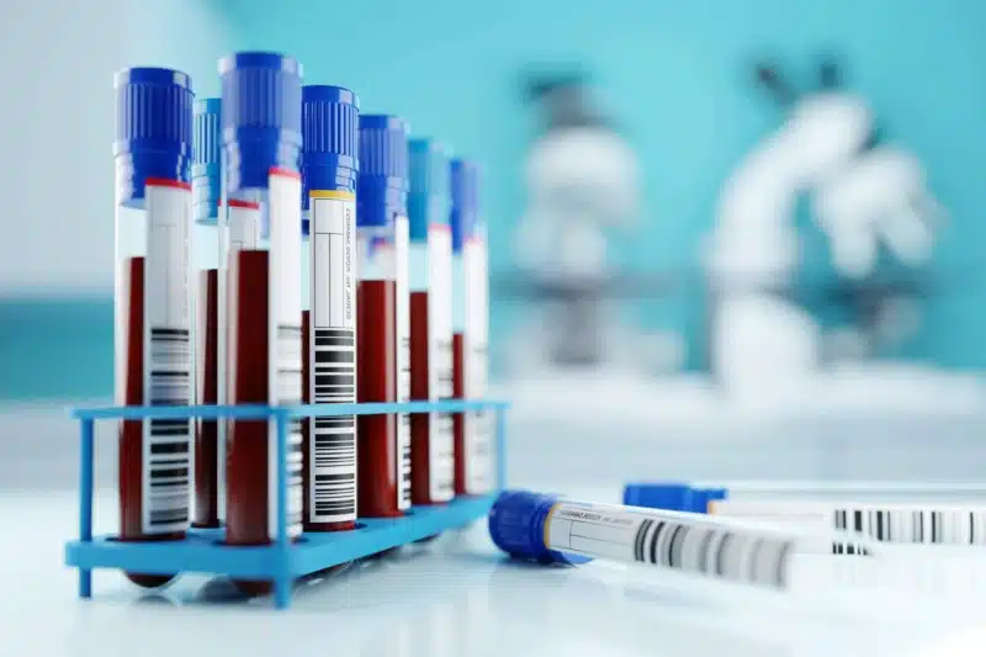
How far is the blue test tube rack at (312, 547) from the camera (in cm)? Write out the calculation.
Edges: (78, 494), (505, 486)
True size: about 8.6 cm
Size in the image = sqrt((505 - 78)^2 + (494 - 486)^2) = 427 px
Focal length: about 1840 px
Distance from the camera = focal length * true size / size in the image = 1840 * 8.6 / 427 = 37.1 cm
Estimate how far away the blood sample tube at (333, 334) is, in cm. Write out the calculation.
Edges: (330, 84), (330, 530)
True size: about 9.6 cm
Size in the image = 530 - 84 = 446 px
Distance from the camera = focal length * true size / size in the image = 1840 * 9.6 / 446 = 39.6 cm
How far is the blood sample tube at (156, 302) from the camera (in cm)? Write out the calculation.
Edges: (153, 67), (153, 540)
True size: about 9.8 cm
Size in the image = 540 - 67 = 473 px
Distance from the camera = focal length * true size / size in the image = 1840 * 9.8 / 473 = 38.1 cm
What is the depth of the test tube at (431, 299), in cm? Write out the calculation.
Edges: (429, 138), (433, 503)
True size: about 9.1 cm
Size in the image = sqrt((433 - 429)^2 + (503 - 138)^2) = 365 px
Distance from the camera = focal length * true size / size in the image = 1840 * 9.1 / 365 = 45.9 cm
